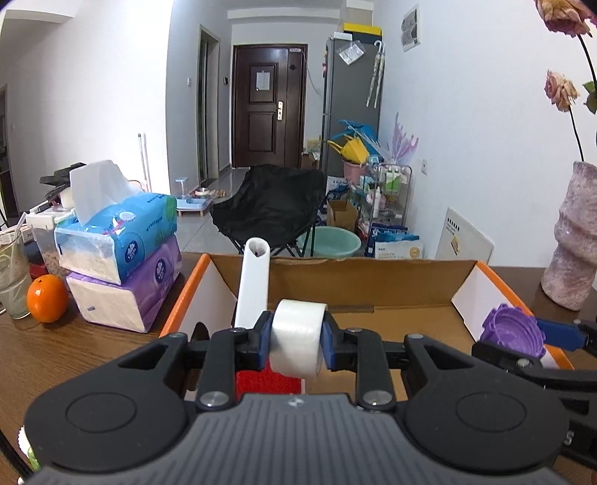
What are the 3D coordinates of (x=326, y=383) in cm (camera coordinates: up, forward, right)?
(-12.2, 23.1, 2.6)

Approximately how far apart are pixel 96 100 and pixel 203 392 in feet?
10.268

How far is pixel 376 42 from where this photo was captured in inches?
85.48

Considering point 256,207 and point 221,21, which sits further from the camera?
point 221,21

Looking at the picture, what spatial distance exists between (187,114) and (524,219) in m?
3.049

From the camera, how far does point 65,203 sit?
0.881 ft

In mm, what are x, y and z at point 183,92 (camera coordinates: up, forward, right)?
(1609, 2369, -1174)

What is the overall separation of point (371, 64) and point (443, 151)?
1609 mm

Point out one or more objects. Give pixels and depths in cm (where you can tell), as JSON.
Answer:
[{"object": "white tape roll", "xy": [297, 343], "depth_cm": 12.3}, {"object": "wooden table", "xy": [75, 351], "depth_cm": 22.2}, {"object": "open cardboard box", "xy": [373, 278], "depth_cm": 30.5}, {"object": "glass", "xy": [13, 276]}]

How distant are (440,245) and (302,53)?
3.884 meters

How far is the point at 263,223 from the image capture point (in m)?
1.480

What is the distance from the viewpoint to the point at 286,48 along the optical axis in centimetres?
358.0

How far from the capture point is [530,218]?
69.0 cm

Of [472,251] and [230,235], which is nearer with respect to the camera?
[472,251]

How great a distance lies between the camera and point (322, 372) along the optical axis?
9.50 inches

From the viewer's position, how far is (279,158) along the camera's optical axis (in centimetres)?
444.1

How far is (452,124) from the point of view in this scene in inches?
47.03

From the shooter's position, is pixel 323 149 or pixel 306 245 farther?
pixel 323 149
